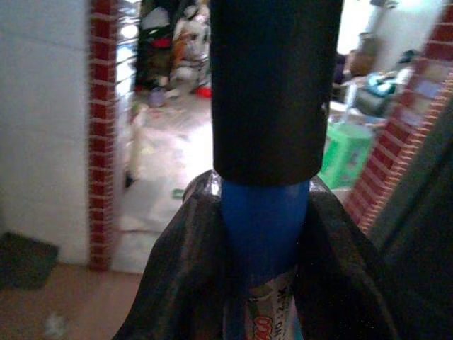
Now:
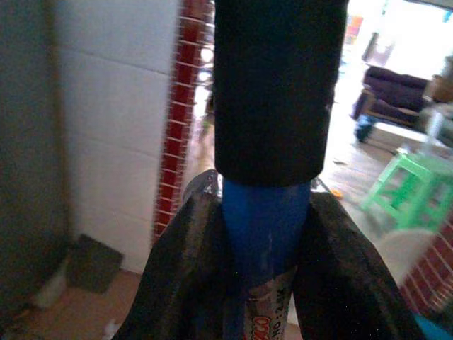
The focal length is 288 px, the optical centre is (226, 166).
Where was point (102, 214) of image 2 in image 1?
[29, 207]
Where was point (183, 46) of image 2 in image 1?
[97, 18]
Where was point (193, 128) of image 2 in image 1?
[119, 108]
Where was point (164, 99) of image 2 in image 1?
[82, 77]
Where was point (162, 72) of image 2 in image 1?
[76, 47]
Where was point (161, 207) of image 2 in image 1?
[94, 192]
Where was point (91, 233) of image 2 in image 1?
[18, 228]
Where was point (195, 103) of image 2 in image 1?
[117, 81]
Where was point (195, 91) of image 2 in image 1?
[117, 68]
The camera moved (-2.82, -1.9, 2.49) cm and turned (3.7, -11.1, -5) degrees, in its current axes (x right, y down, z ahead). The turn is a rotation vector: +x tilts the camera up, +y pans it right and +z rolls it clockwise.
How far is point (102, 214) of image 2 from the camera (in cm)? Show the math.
Match in image 1: (29, 207)
Lens distortion: small
With the camera's turn undone = (29, 207) rotated by (-3.7, 11.1, 5) degrees = (98, 207)
Parallax in y = 207 - 214 = -7 px, too small to triangulate
Estimated depth ~ 88.3 cm
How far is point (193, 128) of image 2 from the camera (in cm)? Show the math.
Match in image 1: (119, 108)
Lens distortion: small
With the camera's turn undone = (119, 108) rotated by (-3.7, 11.1, 5) degrees = (184, 123)
Parallax in x = 184 - 193 = -9 px, too small to triangulate
Estimated depth ~ 73.0 cm
